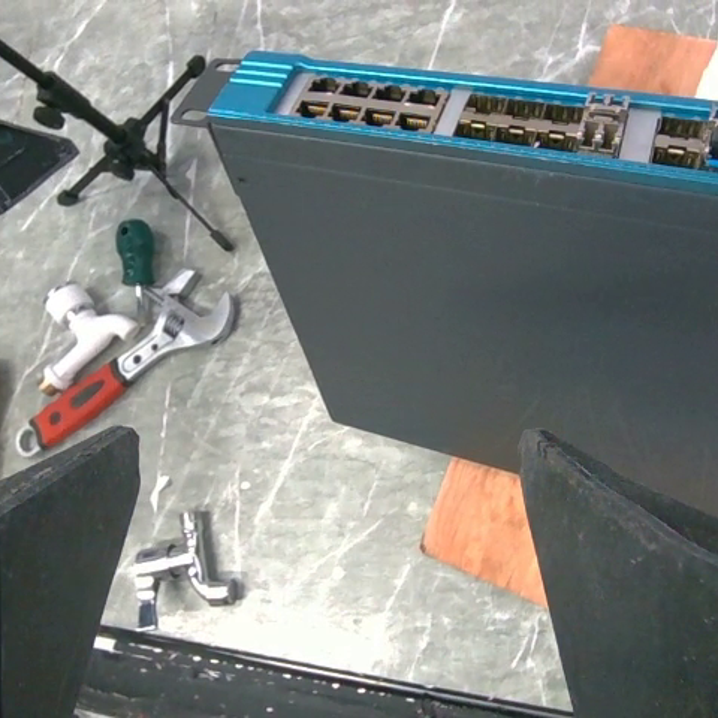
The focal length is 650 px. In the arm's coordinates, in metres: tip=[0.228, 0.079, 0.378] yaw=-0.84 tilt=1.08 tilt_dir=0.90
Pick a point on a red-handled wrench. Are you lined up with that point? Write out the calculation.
Red-handled wrench: at (186, 329)
Where the gripper would land, going straight down: (486, 462)
Gap right in the picture ≈ -0.257 m
Gap up in the picture ≈ 0.118 m
Picture right, in the arm's axes = (cos(yaw), sin(yaw)) = (cos(-0.84), sin(-0.84)) = (0.667, -0.745)
Picture up, in the arm's axes = (-sin(yaw), cos(yaw)) = (0.745, 0.667)
Move = gap right × picture right + gap up × picture up = -0.257 × (0.667, -0.745) + 0.118 × (0.745, 0.667) = (-0.084, 0.270) m
New position = tip + move = (0.228, 0.079) + (-0.084, 0.270) = (0.144, 0.349) m
Distance to move = √((-0.084)² + 0.270²) = 0.283 m
Lined up (within 0.02 m)? 0.283 ≥ 0.02, so no
